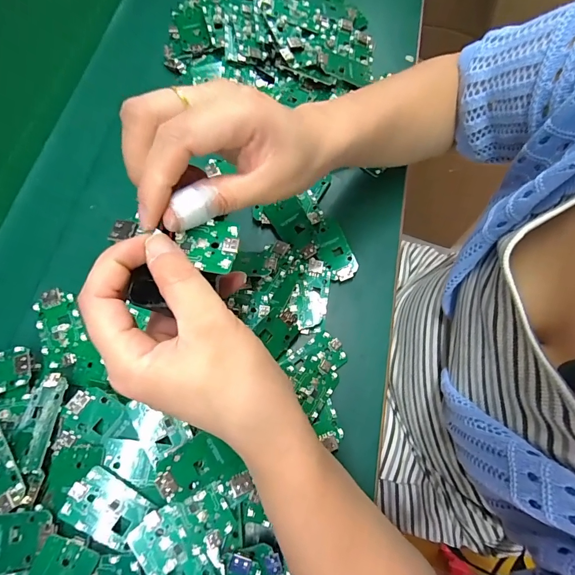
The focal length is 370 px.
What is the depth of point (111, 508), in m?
0.224
